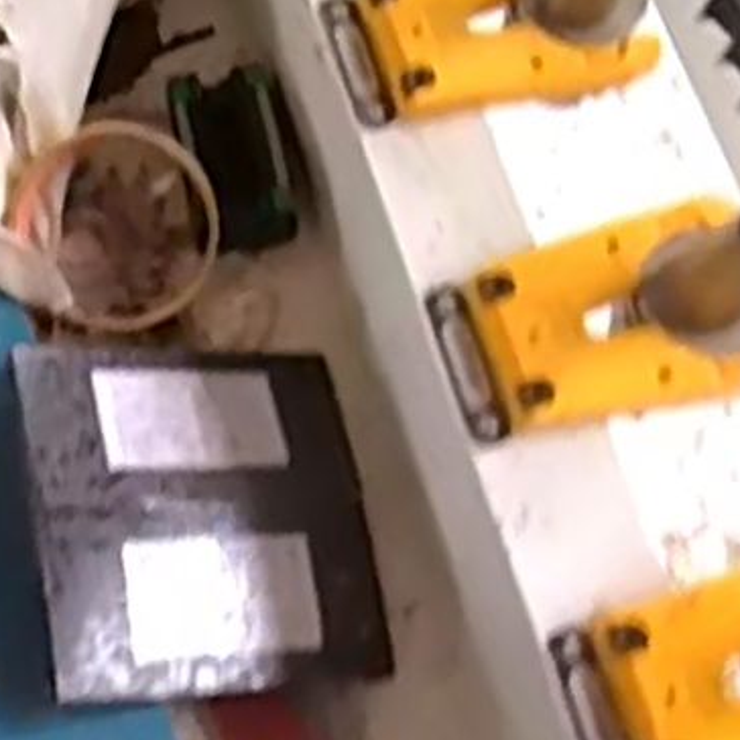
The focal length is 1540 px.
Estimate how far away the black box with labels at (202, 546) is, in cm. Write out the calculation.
Edges: (30, 519), (367, 519)
True size ≈ 12.7 cm
Apparent size = 367 - 30 = 337 px
Depth = focal length * true size / apparent size = 1540 * 12.7 / 337 = 58.0 cm
